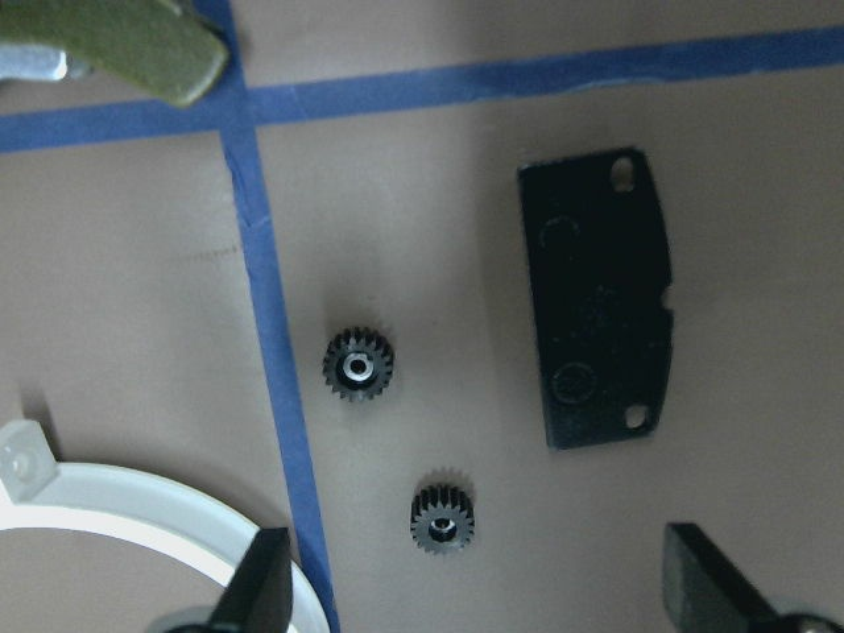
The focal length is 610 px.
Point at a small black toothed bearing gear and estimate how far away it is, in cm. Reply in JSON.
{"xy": [359, 361], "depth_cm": 19.0}
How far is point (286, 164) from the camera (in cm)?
17.7
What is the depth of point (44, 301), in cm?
19.0
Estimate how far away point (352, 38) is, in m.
0.166
